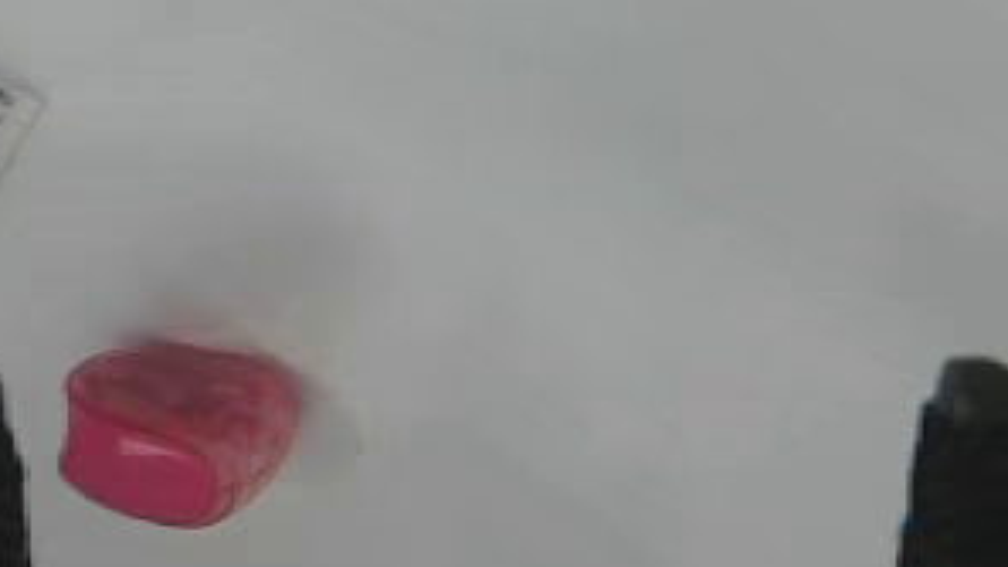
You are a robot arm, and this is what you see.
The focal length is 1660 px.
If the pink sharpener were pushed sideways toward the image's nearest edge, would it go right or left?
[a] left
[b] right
[a]

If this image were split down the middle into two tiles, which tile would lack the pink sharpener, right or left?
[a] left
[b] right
[b]

